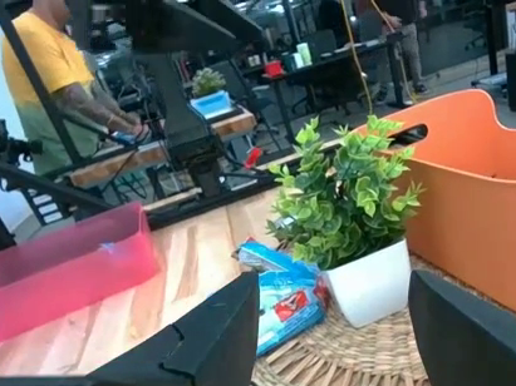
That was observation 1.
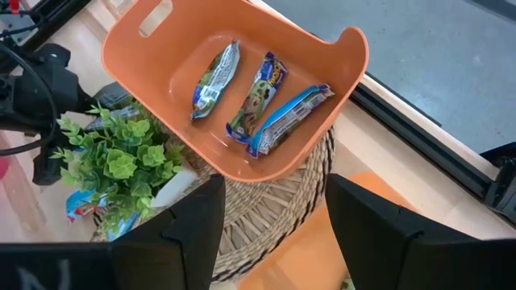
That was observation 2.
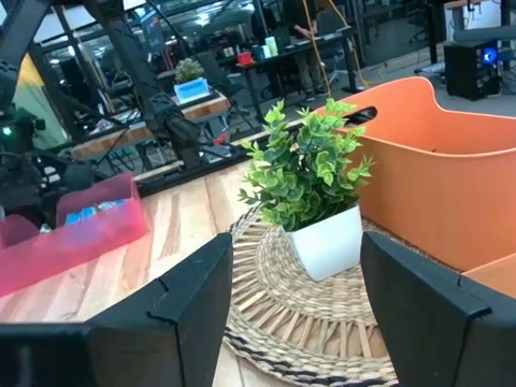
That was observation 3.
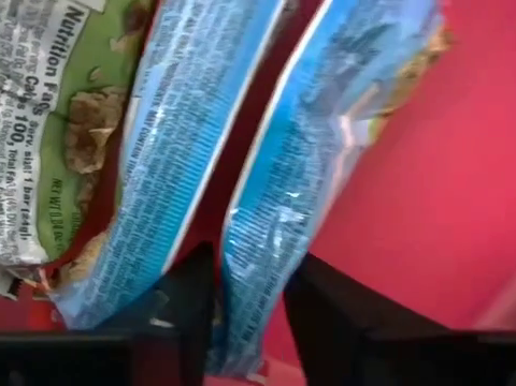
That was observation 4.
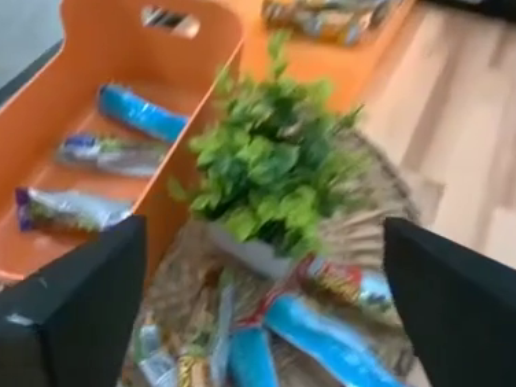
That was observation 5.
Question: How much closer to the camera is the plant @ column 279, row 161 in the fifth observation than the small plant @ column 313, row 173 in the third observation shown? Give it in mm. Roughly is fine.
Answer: 39 mm

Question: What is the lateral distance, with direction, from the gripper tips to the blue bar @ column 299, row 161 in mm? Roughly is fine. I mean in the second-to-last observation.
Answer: Right 8 mm

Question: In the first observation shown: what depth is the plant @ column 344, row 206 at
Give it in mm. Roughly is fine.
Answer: Approximately 289 mm

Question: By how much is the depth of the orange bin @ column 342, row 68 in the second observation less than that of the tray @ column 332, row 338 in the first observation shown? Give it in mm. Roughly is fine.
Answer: 51 mm

